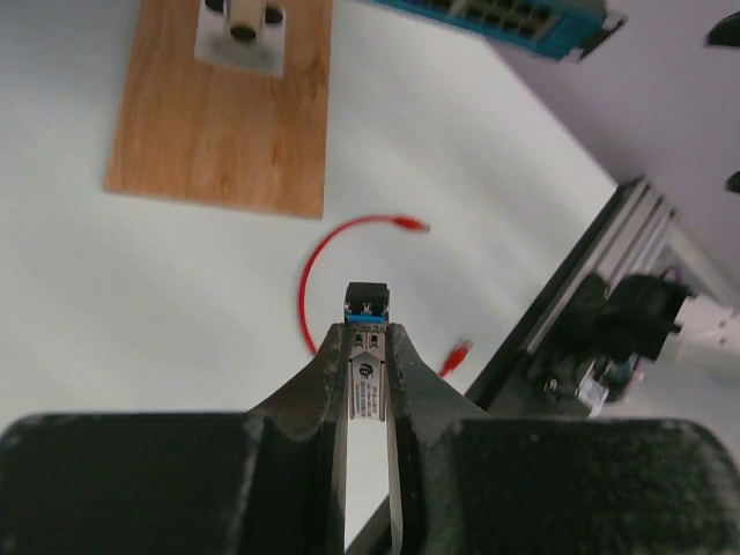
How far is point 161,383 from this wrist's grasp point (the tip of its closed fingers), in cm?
35.4

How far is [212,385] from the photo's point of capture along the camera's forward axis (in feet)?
1.46

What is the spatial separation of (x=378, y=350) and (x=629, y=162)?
0.74m

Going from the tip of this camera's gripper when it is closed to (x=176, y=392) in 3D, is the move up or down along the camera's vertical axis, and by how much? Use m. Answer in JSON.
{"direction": "down", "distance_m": 0.090}

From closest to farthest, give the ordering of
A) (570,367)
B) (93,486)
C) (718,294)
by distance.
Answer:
(93,486) → (570,367) → (718,294)

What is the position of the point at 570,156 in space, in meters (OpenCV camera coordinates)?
(0.299, -0.189, 0.683)

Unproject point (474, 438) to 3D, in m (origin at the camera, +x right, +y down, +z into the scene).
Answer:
(0.008, 0.012, 0.035)

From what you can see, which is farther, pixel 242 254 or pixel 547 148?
pixel 547 148

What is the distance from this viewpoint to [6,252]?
0.41 metres

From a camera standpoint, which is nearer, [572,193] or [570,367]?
[570,367]

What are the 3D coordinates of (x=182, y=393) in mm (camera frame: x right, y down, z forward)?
(-185, 109, 433)

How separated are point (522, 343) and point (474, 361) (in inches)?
2.97

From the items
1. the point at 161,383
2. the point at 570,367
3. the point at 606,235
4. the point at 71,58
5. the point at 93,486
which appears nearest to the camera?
the point at 93,486

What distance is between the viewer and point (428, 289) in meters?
0.55

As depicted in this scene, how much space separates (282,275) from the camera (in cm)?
49.4

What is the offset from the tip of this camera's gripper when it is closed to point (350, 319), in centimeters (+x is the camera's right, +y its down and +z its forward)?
(-0.5, -0.6, -0.8)

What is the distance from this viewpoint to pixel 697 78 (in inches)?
23.00

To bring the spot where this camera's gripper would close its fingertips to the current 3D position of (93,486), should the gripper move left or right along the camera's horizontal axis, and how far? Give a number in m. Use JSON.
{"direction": "left", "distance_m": 0.018}

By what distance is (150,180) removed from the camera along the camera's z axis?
0.46 metres

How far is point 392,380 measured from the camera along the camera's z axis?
0.10 m

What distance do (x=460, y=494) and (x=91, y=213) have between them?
503 millimetres

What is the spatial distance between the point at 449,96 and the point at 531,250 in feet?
0.80

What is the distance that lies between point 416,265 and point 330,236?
11.2 cm

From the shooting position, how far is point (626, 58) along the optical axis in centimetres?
62.2

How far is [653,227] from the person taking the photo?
69.9 cm

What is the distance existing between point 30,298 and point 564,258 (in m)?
0.63

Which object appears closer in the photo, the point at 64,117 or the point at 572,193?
the point at 64,117
